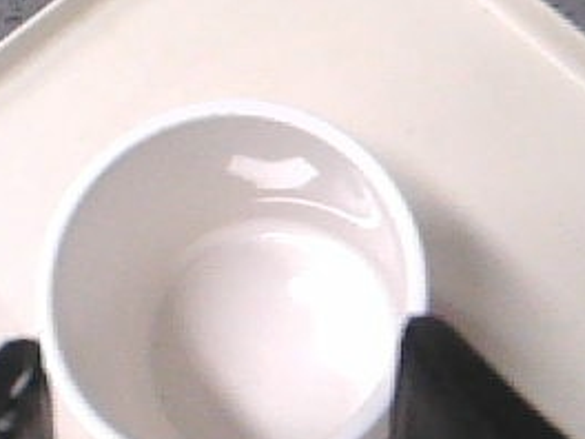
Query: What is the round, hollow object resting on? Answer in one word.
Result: Tray
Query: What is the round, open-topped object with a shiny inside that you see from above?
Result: A cup or mug
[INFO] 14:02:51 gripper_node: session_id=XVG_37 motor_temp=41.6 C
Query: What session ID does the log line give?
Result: The session ID is XVG_37.
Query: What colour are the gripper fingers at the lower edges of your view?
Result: Black
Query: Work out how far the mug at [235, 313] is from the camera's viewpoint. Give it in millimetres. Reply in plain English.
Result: The range from the camera to the mug at [235, 313] is 352 mm.
